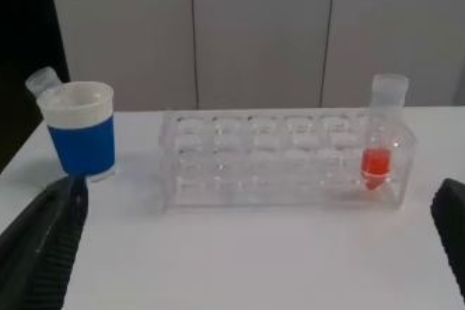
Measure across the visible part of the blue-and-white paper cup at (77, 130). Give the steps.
True span ≈ 6.4 cm
Opposite edges: (49, 131), (112, 129)
Span in pixels = √((112 - 49)² + (131 - 129)²) = 63 px
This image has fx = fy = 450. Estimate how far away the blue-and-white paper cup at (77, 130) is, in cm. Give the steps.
Distance from the camera = focal length × true span / span in pixels = 450 × 6.4 / 63 = 45.7 cm
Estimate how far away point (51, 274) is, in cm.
9.5
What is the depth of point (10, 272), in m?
0.09
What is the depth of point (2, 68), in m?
3.22
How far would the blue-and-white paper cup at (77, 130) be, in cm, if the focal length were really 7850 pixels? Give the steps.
Distance from the camera = focal length × true span / span in pixels = 7850 × 6.4 / 63 = 797.5 cm
